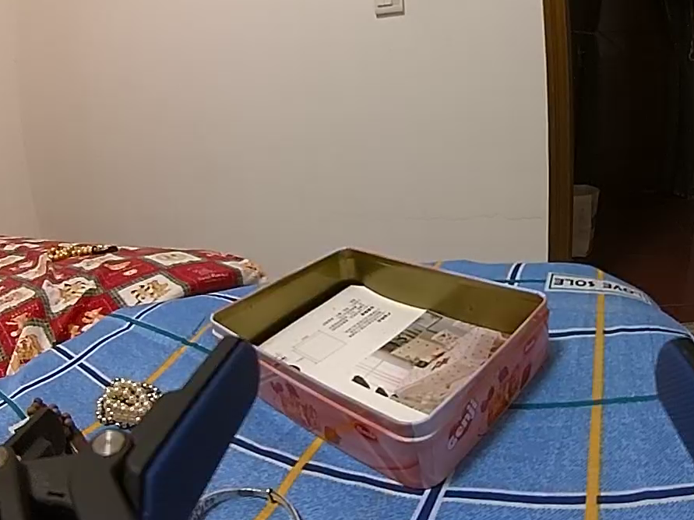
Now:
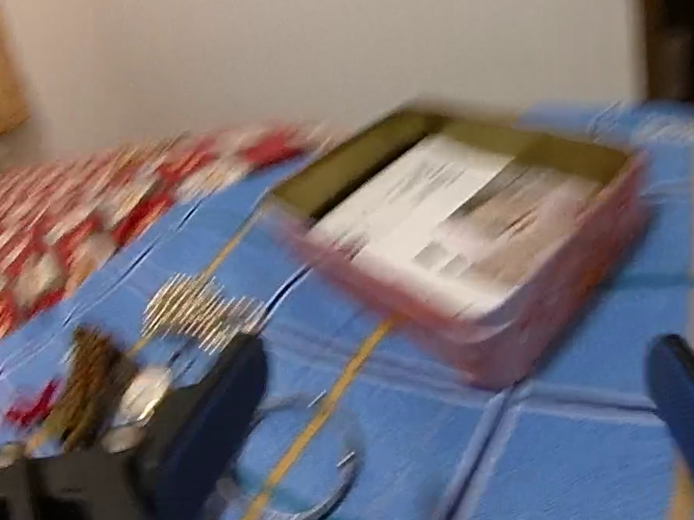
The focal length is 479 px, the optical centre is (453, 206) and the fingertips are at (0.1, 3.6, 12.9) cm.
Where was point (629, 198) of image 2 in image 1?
[538, 336]
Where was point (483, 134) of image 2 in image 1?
[412, 277]
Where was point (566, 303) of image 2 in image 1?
[482, 421]
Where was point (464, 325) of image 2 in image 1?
[401, 428]
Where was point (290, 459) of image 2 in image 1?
out of view
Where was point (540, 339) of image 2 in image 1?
[461, 449]
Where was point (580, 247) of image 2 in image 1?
[495, 374]
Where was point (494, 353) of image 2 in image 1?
[422, 458]
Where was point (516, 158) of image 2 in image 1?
[440, 301]
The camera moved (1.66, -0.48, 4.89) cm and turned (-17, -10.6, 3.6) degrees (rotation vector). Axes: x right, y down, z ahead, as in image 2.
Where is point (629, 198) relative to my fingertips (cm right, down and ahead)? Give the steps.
Same point in image 1: (538, 336)
Lens distortion: too large to triangulate
Depth: about 23.9 cm
Right of the camera: about 9.3 cm
Down from the camera: about -0.4 cm
From the fingertips = (right, down, depth) - fingertips = (9.3, -0.4, 23.9) - (0.1, 3.6, 12.9) = (9.2, -4.0, 11.0) cm
Is that point where the fingertips would close? no
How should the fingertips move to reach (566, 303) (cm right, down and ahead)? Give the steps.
Same point in image 1: (482, 421)
Lens distortion: too large to triangulate
Depth: about 21.0 cm
Right of the camera: about 5.2 cm
Down from the camera: about 4.4 cm
From the fingertips = (right, down, depth) - fingertips = (5.2, 4.4, 21.0) - (0.1, 3.6, 12.9) = (5.1, 0.8, 8.1) cm
Is that point where the fingertips would close? no
